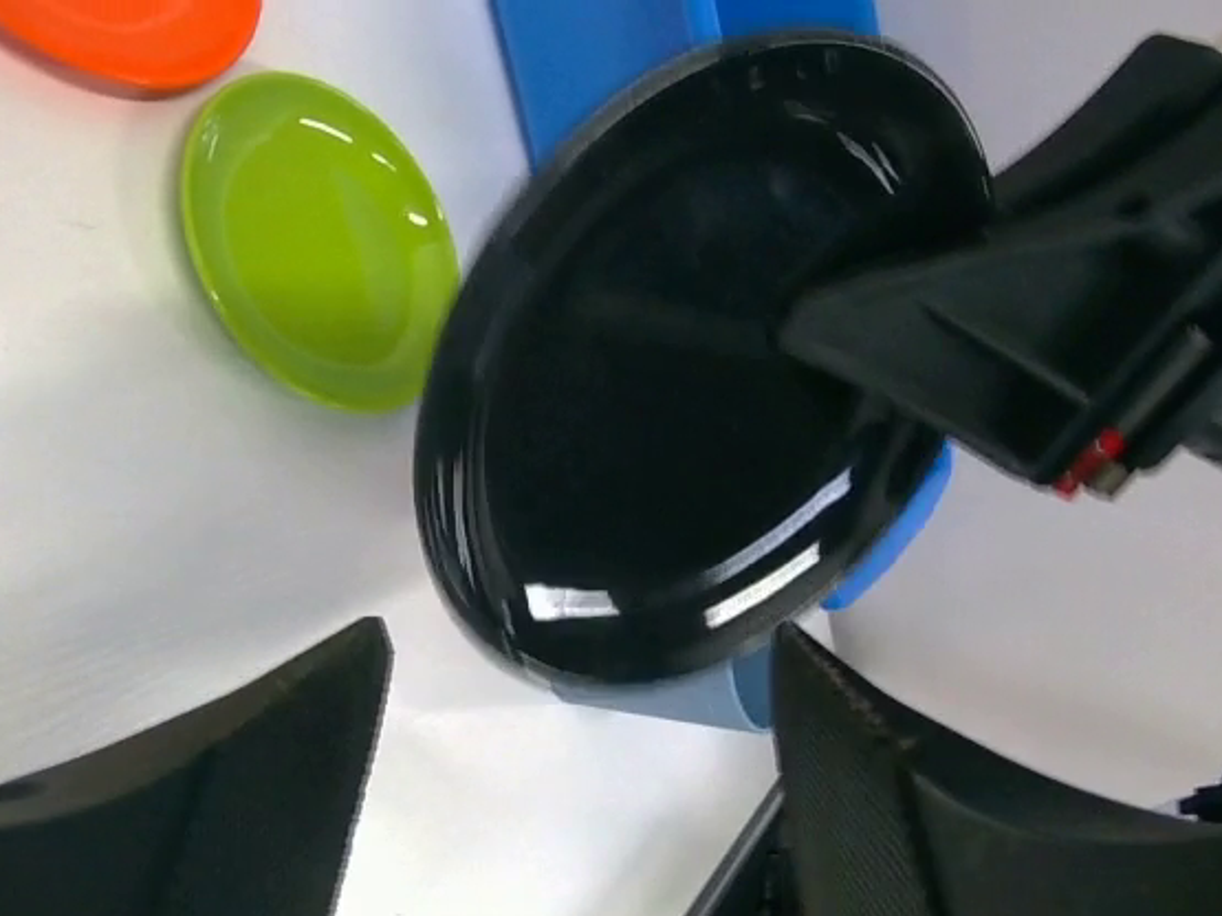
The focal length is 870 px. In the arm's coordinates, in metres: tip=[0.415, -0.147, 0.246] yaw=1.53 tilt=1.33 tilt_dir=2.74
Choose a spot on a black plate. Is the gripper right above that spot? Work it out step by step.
Black plate: pixel (644, 485)
Where the gripper would land: (13, 687)
Error right in the picture ≈ 0.054 m
Error up in the picture ≈ 0.044 m
Picture right, in the arm's axes = (cos(yaw), sin(yaw)) = (cos(1.53), sin(1.53)) = (0.041, 0.999)
Picture up, in the arm's axes = (-sin(yaw), cos(yaw)) = (-0.999, 0.041)
Move = error right * picture right + error up * picture up = 0.054 * (0.041, 0.999) + 0.044 * (-0.999, 0.041) = (-0.042, 0.056) m
Goal = tip + move = (0.415, -0.147) + (-0.042, 0.056) = (0.373, -0.091) m
Distance to move = sqrt((-0.042)^2 + 0.056^2) = 0.070 m
Lined up (within 0.02 m)? 0.070 >= 0.02, so no
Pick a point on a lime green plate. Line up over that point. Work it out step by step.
Lime green plate: pixel (322, 252)
Where the gripper would land: (13, 687)
Error right in the picture ≈ 0.089 m
Error up in the picture ≈ 0.203 m
Picture right, in the arm's axes = (cos(yaw), sin(yaw)) = (cos(1.53), sin(1.53)) = (0.041, 0.999)
Picture up, in the arm's axes = (-sin(yaw), cos(yaw)) = (-0.999, 0.041)
Move = error right * picture right + error up * picture up = 0.089 * (0.041, 0.999) + 0.203 * (-0.999, 0.041) = (-0.199, 0.097) m
Goal = tip + move = (0.415, -0.147) + (-0.199, 0.097) = (0.216, -0.050) m
Distance to move = sqrt((-0.199)^2 + 0.097^2) = 0.221 m
Lined up already (within 0.02 m)? 0.221 >= 0.02, so no
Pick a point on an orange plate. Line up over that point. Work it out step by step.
Orange plate: pixel (155, 45)
Where the gripper would land: (13, 687)
Error right in the picture ≈ 0.001 m
Error up in the picture ≈ 0.244 m
Picture right, in the arm's axes = (cos(yaw), sin(yaw)) = (cos(1.53), sin(1.53)) = (0.041, 0.999)
Picture up, in the arm's axes = (-sin(yaw), cos(yaw)) = (-0.999, 0.041)
Move = error right * picture right + error up * picture up = 0.001 * (0.041, 0.999) + 0.244 * (-0.999, 0.041) = (-0.244, 0.011) m
Goal = tip + move = (0.415, -0.147) + (-0.244, 0.011) = (0.171, -0.136) m
Distance to move = sqrt((-0.244)^2 + 0.011^2) = 0.244 m
Lined up already (within 0.02 m)? 0.244 >= 0.02, so no
